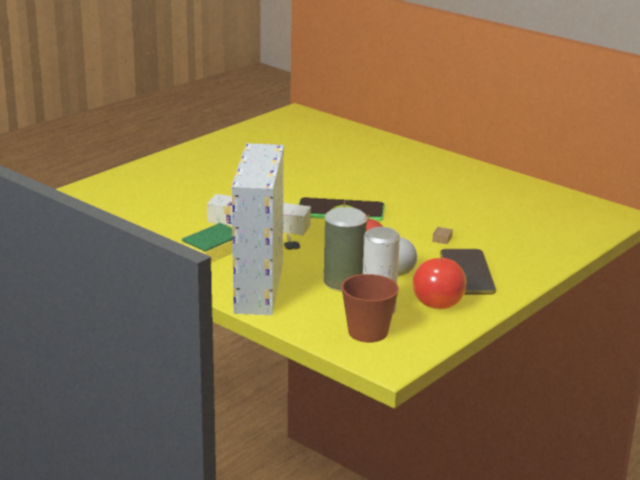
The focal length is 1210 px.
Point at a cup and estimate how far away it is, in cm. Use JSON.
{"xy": [369, 306], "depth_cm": 174.1}
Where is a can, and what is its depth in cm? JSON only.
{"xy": [343, 245], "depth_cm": 188.0}
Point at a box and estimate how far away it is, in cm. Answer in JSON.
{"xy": [257, 229], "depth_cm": 178.5}
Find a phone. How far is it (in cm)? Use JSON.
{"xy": [473, 270], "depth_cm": 198.0}
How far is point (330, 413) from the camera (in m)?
2.99
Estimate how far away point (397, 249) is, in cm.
180.6
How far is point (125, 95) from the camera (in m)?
5.47
